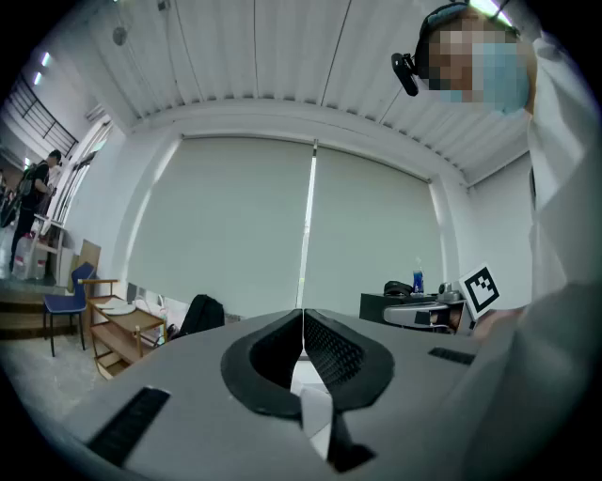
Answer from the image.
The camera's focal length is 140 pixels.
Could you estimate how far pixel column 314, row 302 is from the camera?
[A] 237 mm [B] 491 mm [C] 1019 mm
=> C
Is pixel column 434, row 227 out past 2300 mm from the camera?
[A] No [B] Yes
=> A
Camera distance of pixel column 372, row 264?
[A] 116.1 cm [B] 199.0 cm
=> A
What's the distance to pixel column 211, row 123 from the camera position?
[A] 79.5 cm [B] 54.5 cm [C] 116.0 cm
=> C
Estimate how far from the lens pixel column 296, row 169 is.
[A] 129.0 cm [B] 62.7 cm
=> A
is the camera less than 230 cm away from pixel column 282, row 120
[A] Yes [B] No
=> A
